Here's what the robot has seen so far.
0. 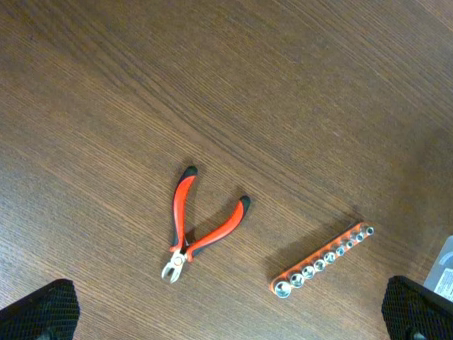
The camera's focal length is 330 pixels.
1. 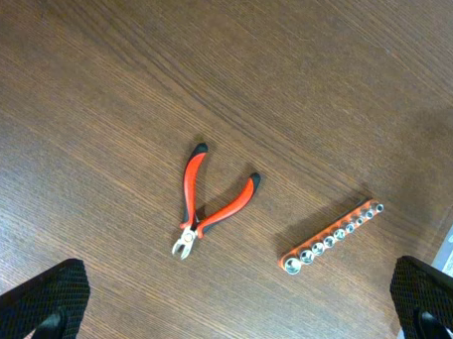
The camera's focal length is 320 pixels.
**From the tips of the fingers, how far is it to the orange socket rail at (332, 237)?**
Approximately 25.1 centimetres

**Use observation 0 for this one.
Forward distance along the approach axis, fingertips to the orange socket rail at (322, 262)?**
Approximately 18.5 centimetres

